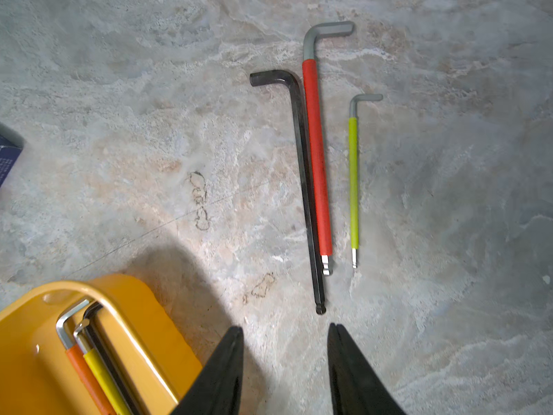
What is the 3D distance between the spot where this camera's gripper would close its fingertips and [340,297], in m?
0.157

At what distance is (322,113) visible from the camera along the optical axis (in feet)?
0.763

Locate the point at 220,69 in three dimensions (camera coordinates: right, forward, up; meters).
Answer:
(-0.056, 0.233, 0.129)

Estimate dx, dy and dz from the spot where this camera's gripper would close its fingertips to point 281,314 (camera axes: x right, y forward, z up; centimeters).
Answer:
(0.3, 14.0, -5.1)

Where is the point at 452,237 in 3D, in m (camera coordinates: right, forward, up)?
(0.178, 0.232, -0.028)

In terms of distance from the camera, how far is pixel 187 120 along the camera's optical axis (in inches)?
9.24

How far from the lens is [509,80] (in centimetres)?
22.9

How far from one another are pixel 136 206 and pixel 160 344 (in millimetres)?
123

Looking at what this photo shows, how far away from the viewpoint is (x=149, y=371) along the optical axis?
9.25 inches

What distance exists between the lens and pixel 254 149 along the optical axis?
23.4 centimetres

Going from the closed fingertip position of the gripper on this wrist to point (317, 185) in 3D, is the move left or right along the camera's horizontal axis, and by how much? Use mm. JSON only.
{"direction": "right", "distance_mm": 38}

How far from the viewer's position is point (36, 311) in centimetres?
20.2

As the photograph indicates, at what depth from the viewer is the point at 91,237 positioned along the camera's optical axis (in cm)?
23.8

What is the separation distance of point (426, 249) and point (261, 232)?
0.166 metres

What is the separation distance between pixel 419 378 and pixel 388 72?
0.949ft

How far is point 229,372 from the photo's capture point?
75mm

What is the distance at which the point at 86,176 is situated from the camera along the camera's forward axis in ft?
0.778

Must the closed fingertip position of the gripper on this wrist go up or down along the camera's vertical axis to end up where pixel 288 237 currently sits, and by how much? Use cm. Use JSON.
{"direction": "up", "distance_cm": 2.2}

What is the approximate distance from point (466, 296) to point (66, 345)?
39.5 centimetres

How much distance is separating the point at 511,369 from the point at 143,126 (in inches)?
17.21

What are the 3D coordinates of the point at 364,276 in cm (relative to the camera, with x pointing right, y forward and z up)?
(8.9, 23.4, -6.5)

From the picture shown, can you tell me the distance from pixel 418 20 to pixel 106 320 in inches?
16.47
